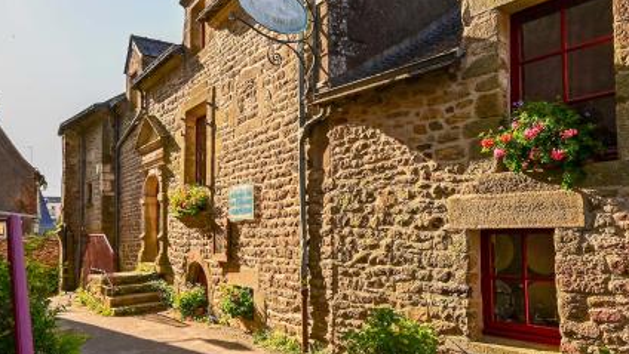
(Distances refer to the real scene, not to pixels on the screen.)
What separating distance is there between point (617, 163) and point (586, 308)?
1172 mm

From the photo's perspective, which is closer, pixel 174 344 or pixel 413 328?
pixel 413 328

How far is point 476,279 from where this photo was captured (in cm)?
548

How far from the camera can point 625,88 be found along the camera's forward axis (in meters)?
4.33

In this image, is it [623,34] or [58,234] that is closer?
[623,34]

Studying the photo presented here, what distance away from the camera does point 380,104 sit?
6.36 m

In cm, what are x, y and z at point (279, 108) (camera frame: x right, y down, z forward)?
(-48, -95, 810)

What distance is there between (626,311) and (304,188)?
13.0ft

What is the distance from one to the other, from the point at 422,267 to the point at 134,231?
33.6ft

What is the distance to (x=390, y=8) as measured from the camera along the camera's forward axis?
771cm

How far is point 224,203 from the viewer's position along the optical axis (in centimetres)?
961

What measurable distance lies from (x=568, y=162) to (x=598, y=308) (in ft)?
3.79

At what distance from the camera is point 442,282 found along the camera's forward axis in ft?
18.6

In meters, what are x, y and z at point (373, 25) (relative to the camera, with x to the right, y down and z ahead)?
(0.77, -1.98, 7.54)

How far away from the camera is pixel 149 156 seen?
43.9 feet

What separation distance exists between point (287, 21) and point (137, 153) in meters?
8.63

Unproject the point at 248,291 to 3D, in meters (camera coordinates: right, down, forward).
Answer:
(-0.99, 1.71, 8.84)

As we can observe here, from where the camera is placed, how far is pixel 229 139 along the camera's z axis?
9.65m

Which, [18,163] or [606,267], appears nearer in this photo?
[606,267]

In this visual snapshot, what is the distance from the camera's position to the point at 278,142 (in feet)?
26.5

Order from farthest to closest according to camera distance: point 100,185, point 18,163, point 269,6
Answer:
1. point 18,163
2. point 100,185
3. point 269,6

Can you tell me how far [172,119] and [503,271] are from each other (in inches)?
341

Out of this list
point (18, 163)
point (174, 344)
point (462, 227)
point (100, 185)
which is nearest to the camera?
point (462, 227)
